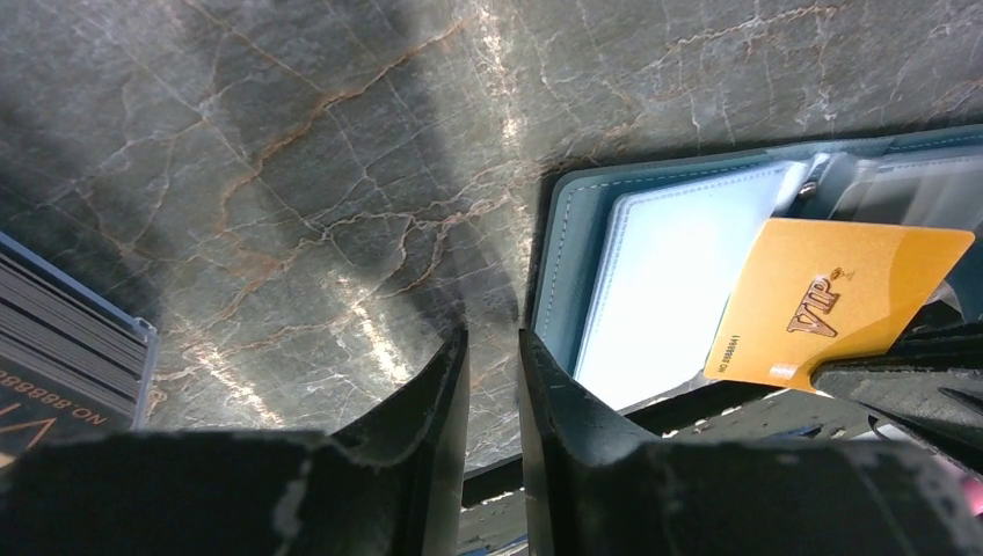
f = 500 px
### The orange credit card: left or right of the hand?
Right.

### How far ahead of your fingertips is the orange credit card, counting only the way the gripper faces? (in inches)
Approx. 0.6 inches.

